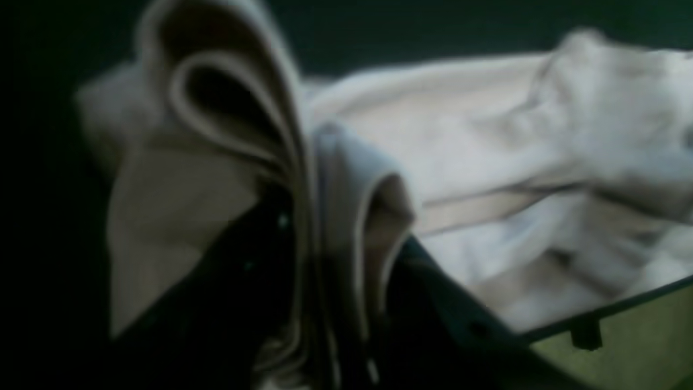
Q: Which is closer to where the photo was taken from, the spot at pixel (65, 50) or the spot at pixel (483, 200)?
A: spot at pixel (65, 50)
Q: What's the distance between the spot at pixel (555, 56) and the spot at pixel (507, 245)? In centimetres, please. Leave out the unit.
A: 13.4
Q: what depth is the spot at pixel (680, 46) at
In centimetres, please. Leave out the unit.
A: 30.2
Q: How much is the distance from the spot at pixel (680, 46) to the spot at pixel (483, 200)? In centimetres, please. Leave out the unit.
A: 21.8
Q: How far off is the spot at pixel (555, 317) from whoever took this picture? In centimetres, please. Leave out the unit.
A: 25.9
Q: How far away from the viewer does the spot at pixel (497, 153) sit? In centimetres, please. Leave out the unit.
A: 23.8
